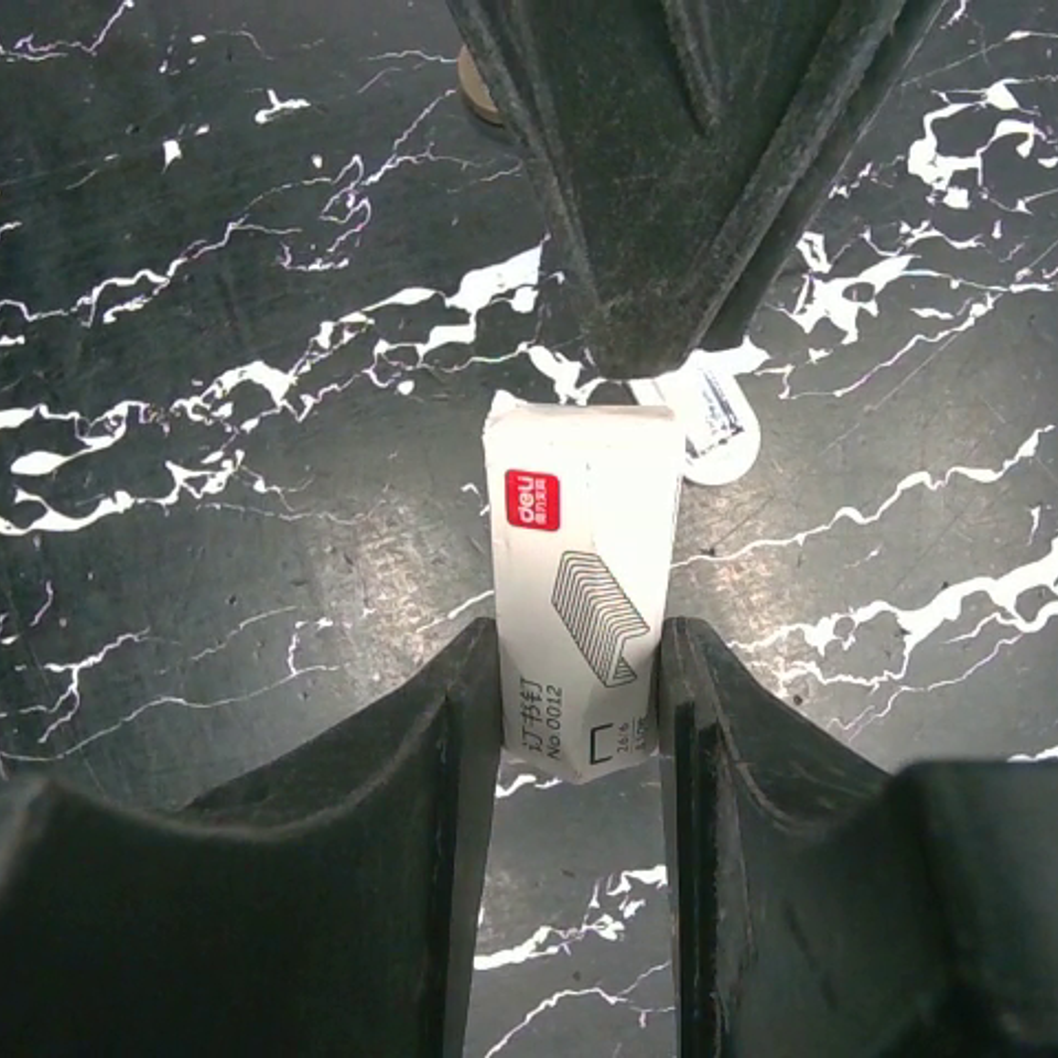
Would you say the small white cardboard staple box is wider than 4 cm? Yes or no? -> no
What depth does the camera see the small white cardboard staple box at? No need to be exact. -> The small white cardboard staple box sits about 12 cm away.
